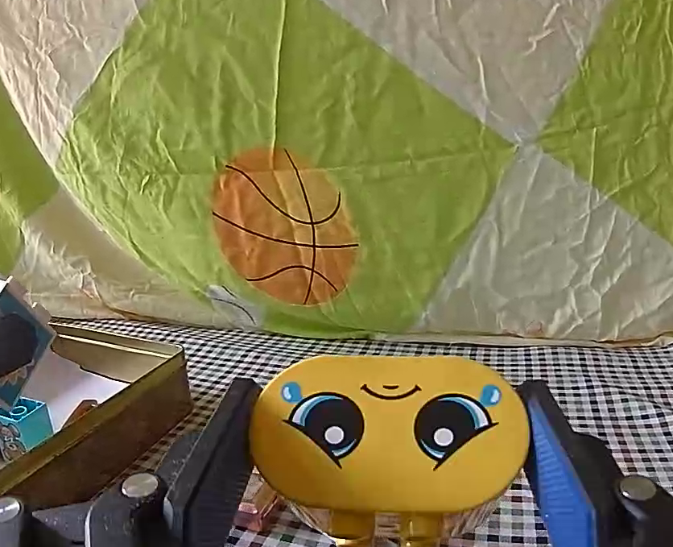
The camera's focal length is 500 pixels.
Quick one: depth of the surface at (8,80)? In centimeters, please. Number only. 51.9
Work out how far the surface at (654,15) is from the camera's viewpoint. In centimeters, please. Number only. 38.1
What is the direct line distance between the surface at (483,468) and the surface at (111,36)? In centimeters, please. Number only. 57.8
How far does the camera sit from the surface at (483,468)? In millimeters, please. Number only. 93
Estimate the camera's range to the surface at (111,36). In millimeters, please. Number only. 483
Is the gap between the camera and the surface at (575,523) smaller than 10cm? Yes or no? yes
